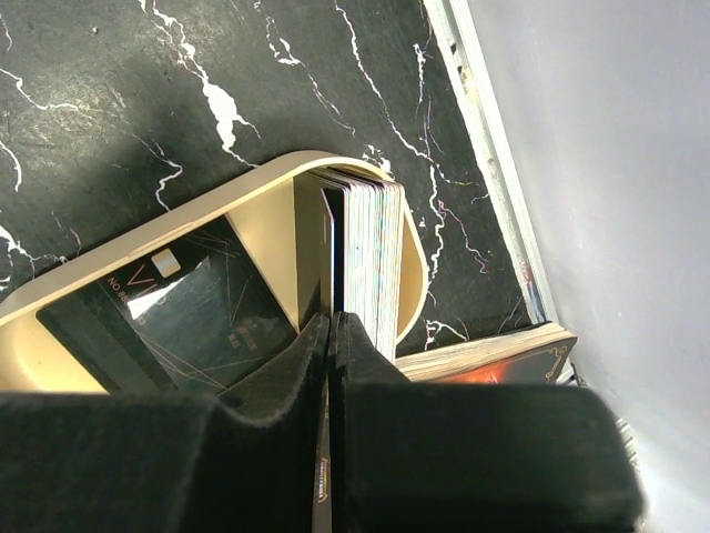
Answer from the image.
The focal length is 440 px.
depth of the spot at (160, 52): 17.4 cm
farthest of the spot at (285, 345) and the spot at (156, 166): the spot at (285, 345)
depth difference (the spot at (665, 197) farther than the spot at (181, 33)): 4.2 cm
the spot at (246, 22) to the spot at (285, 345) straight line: 15.4 cm
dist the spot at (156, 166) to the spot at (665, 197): 24.3 cm
